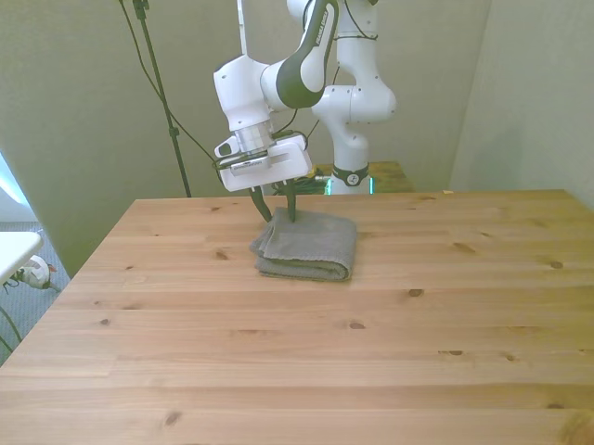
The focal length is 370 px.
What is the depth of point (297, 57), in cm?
67.2
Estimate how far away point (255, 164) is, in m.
0.772
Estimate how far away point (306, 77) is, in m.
0.671
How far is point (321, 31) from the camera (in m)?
0.706
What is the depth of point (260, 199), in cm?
81.8
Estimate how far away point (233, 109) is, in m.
0.705
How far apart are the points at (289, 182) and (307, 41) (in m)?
0.272
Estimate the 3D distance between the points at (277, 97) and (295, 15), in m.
0.226
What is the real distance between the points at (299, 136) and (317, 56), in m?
0.153
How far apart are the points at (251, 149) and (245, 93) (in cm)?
10.7
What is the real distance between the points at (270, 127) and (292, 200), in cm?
16.0
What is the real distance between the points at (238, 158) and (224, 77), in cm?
15.9
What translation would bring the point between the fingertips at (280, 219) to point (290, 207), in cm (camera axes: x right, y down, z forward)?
2.4, -2.6, -3.3
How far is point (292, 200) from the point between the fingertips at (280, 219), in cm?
6.3
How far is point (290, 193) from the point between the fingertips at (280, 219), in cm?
7.7
